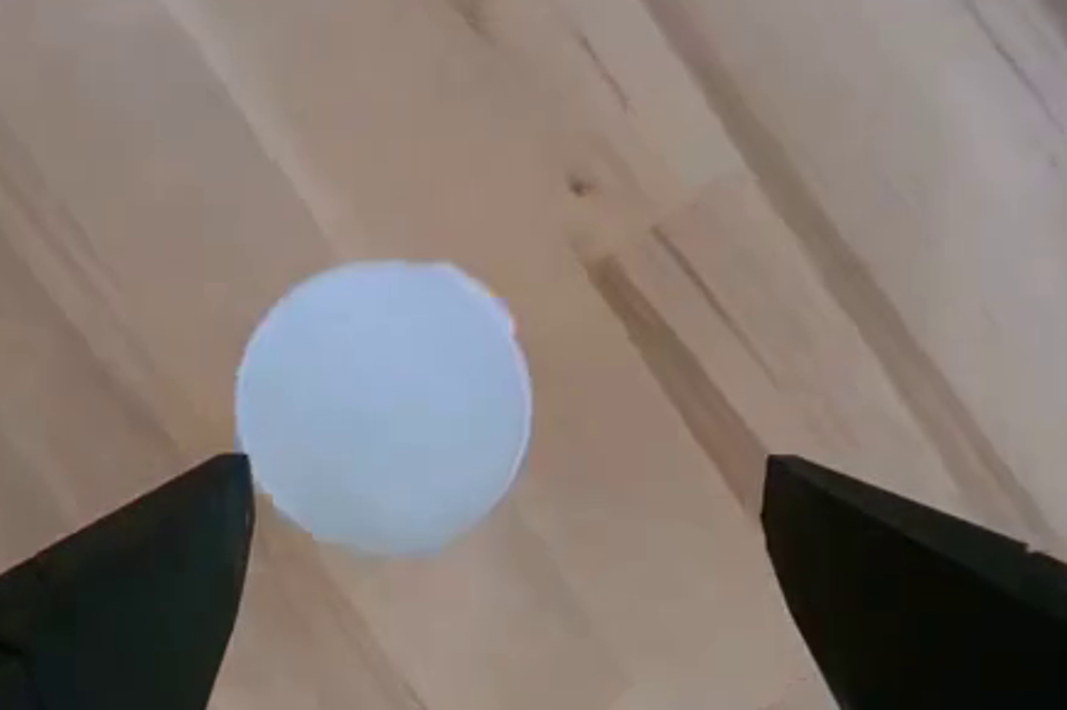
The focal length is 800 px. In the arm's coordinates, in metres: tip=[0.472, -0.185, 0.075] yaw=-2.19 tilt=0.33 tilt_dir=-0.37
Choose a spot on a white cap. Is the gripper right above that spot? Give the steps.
White cap: pixel (379, 406)
Spot straight below the gripper: (518, 468)
Gap right in the image ≈ -0.020 m
Gap up in the image ≈ 0.009 m
Image right, in the arm's axes = (cos(yaw), sin(yaw)) = (cos(-2.19), sin(-2.19)) = (-0.580, -0.814)
Image up, in the arm's axes = (-sin(yaw), cos(yaw)) = (0.814, -0.580)
Move = gap right × image right + gap up × image up = -0.020 × (-0.580, -0.814) + 0.009 × (0.814, -0.580) = (0.019, 0.011) m
Target = tip + move = (0.472, -0.185) + (0.019, 0.011) = (0.491, -0.174) m
Distance to move = √(0.019² + 0.011²) = 0.022 m
Lined up (within 0.02 m)? 0.022 ≥ 0.02, so no
